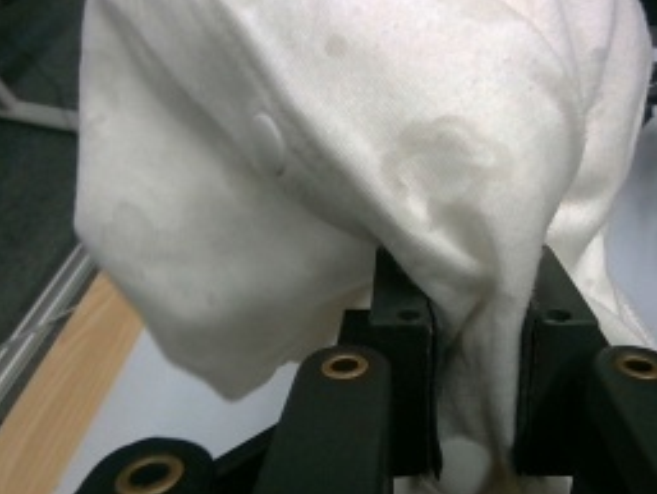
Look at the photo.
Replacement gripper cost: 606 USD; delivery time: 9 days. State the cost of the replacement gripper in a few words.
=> 606 USD
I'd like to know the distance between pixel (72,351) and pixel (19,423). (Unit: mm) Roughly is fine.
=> About 73mm
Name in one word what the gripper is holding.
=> Cloth
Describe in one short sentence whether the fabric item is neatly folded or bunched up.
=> It is bunched up and hanging loosely.
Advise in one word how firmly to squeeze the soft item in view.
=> Gently
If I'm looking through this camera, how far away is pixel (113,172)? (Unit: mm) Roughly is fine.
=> About 132mm
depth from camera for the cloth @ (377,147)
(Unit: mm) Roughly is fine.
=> About 87mm
